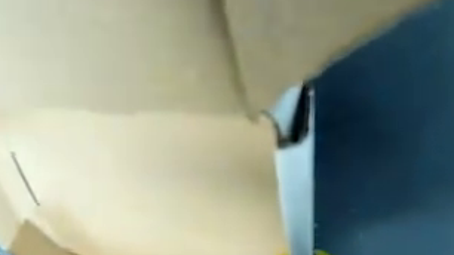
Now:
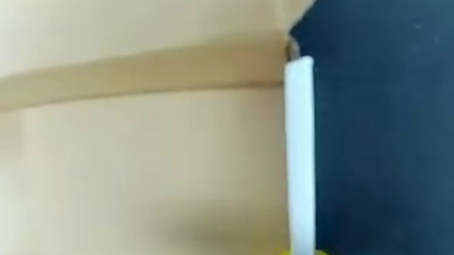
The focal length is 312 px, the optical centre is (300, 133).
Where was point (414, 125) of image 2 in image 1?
[409, 80]
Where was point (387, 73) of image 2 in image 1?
[390, 35]
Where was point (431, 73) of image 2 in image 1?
[428, 38]
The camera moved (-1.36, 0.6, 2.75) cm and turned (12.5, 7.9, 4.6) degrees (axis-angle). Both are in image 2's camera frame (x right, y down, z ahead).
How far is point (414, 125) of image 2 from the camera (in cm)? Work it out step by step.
In image 1: (409, 80)
Lens distortion: too large to triangulate
Depth ≈ 10.9 cm
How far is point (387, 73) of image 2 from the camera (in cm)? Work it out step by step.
In image 1: (390, 35)
Lens distortion: too large to triangulate
Depth ≈ 10.8 cm
